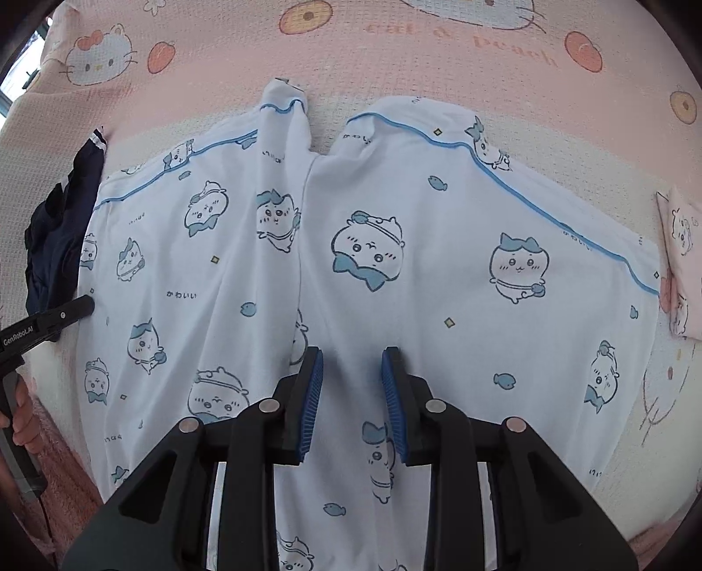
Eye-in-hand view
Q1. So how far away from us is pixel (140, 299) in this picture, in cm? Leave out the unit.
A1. 13.7

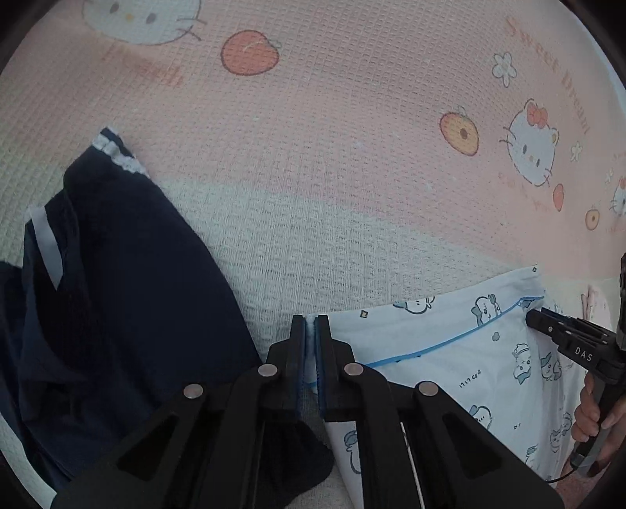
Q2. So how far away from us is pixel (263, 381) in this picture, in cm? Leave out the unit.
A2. 7.4

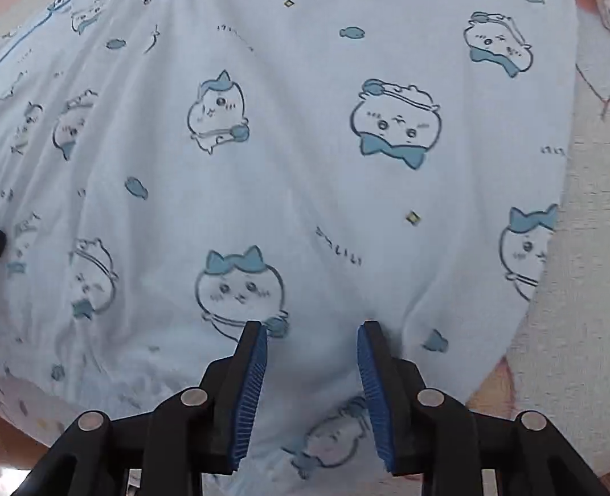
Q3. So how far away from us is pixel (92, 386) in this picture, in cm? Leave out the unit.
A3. 12.7

